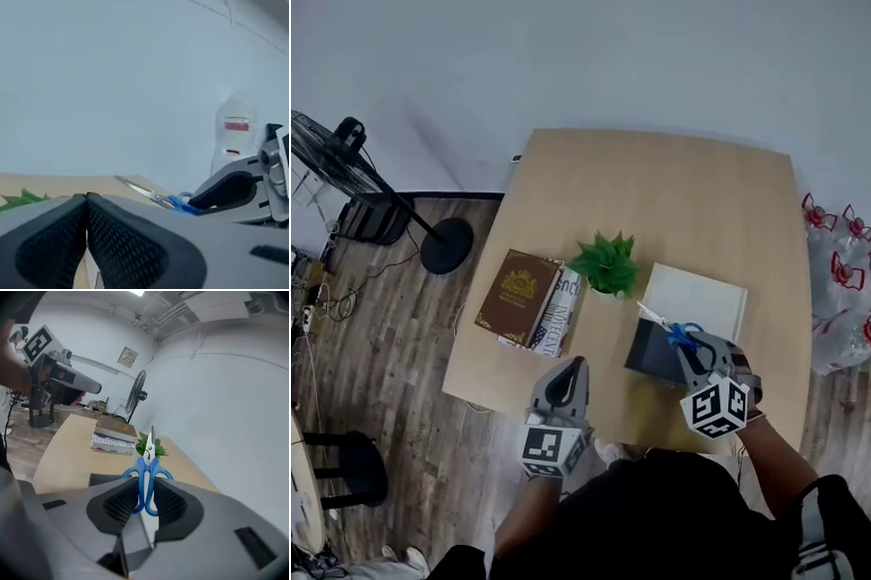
1. Estimate the depth separation of the point at (171, 165) relative to the point at (108, 96).
Roughly 12.5 inches.
2. Pick the farther one: the point at (102, 128) or the point at (242, 67).
Farther: the point at (242, 67)
3. I wonder if the point at (196, 38) is further away from the camera than the point at (23, 131). (Y/N)
Y
4. what is distance between the point at (196, 38) and the point at (242, 67)
About 25.5 inches apart.
5. distance the point at (171, 165) and the point at (102, 128)
It's about 22.3 inches.
6. Checking: how far is the point at (28, 12) from my camera right now?
It's about 27.8 inches away.
